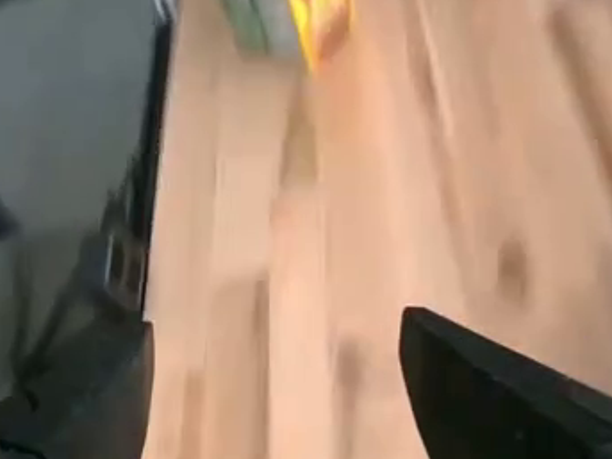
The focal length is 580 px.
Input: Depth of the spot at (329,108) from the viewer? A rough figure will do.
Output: 49cm
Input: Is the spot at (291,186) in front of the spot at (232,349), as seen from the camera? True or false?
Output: false
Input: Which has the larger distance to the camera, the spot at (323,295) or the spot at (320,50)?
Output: the spot at (320,50)
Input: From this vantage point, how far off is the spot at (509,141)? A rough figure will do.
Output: 43cm
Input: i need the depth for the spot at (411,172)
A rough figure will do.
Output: 44cm
